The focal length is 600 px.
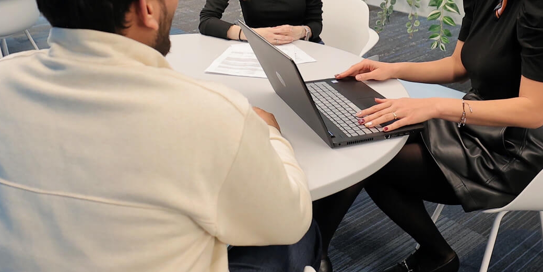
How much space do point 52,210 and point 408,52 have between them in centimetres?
388

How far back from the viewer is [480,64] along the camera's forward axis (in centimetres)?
183

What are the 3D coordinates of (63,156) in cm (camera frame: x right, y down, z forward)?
(-30, 3, 83)

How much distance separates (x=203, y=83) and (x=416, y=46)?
12.6 feet

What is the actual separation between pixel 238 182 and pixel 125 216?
0.59ft

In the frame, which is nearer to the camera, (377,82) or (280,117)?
(280,117)

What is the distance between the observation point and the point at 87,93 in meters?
0.84

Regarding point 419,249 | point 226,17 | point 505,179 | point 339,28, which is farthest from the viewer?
point 226,17

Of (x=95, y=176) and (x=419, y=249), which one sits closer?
(x=95, y=176)

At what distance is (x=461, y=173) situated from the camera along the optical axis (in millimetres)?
1793

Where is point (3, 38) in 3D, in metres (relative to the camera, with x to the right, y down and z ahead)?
(-1.71, -0.62, 3.61)

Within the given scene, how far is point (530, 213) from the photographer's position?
263 centimetres

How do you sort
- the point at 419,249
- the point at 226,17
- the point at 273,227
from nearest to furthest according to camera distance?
the point at 273,227 < the point at 419,249 < the point at 226,17

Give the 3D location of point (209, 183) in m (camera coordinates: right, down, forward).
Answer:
(-0.09, 0.07, 0.89)

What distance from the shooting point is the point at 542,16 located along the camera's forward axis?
1617mm

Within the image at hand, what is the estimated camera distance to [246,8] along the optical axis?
2560 millimetres

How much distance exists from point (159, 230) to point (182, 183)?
8cm

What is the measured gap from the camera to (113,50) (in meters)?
0.88

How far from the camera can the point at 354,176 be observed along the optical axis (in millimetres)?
1306

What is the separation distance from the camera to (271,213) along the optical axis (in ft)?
3.21

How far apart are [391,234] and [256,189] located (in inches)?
63.7

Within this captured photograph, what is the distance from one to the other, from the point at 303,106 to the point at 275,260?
0.38 metres
